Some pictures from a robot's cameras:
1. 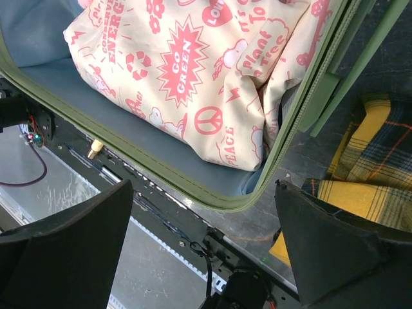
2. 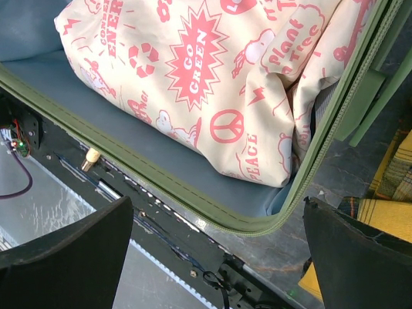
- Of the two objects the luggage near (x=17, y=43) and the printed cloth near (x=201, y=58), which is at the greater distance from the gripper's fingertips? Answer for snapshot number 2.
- the luggage
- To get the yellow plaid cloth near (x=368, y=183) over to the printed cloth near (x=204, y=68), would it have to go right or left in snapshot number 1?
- left
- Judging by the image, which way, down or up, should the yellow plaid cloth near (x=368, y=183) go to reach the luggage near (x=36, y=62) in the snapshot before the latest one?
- up
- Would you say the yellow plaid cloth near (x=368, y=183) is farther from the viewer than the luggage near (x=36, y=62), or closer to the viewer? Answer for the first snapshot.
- closer
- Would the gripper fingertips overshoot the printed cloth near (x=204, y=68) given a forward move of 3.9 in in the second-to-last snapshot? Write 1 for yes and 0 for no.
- 0
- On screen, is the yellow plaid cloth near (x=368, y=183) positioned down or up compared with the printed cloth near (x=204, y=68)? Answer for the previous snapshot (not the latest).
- down
